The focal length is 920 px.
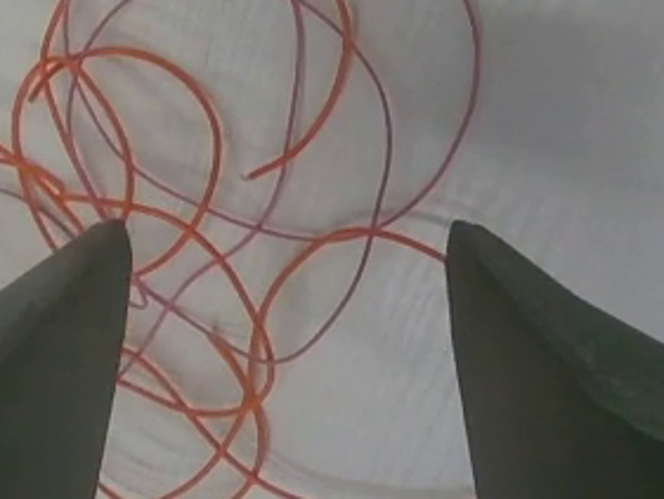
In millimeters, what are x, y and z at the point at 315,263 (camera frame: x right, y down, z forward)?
(-4, 3, 239)

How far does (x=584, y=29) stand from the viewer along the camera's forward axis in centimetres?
20.3

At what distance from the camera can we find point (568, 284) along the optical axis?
221mm

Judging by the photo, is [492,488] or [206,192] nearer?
[492,488]

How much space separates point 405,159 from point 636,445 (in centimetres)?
15.5

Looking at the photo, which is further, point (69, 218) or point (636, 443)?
point (69, 218)

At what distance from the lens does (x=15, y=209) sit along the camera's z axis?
0.264 metres

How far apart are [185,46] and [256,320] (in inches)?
2.95

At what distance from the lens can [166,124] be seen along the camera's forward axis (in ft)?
0.792

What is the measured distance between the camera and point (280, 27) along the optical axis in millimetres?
225

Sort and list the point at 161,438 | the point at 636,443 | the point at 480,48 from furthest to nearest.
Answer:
the point at 161,438, the point at 480,48, the point at 636,443

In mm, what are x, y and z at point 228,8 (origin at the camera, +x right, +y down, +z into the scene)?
(-26, -61, 227)

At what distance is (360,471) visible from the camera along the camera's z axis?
253mm

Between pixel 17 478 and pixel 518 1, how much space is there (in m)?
0.156

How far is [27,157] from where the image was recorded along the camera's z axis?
0.258 meters

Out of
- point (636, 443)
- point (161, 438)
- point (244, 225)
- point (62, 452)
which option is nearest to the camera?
point (636, 443)

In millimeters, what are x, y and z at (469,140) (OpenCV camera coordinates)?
(32, -26, 218)

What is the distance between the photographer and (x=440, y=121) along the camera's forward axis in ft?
0.718

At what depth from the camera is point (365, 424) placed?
24.8cm

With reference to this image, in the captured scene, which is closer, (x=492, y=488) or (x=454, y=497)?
(x=492, y=488)

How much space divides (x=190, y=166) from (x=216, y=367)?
56mm

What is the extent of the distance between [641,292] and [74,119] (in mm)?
153
